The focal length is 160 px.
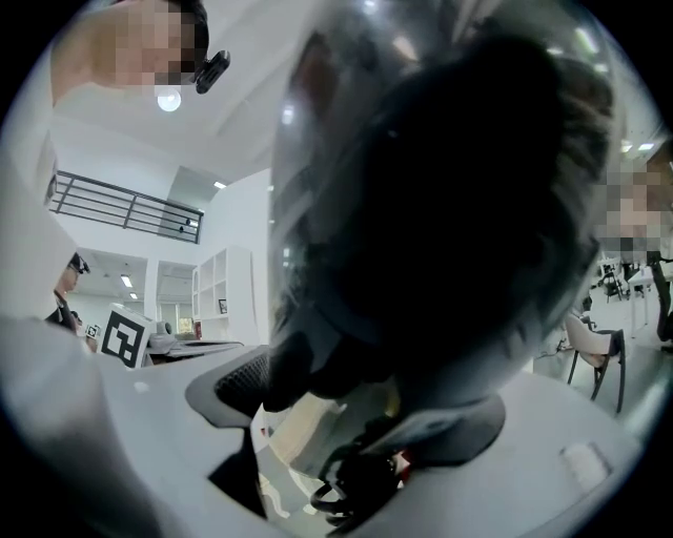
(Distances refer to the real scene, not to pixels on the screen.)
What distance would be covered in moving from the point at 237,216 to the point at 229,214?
0.303 m

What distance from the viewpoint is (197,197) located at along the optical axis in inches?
118.22

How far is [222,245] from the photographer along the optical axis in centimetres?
199.3

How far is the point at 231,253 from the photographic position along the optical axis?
4.300 ft

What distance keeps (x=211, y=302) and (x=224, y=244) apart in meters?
0.942

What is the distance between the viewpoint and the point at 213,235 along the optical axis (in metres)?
2.268

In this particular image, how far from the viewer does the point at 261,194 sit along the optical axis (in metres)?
1.664

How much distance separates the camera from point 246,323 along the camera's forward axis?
1261 millimetres

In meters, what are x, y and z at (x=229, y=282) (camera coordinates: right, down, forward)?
(-0.926, 0.122, 1.226)

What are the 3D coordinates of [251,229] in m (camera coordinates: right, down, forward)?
(-0.942, -0.432, 1.623)

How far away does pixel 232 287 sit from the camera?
124.0cm

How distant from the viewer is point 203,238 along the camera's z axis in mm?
2663

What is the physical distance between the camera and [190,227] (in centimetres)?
286.4

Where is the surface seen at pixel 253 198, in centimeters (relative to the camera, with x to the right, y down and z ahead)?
(-101.3, -86.5, 173.2)
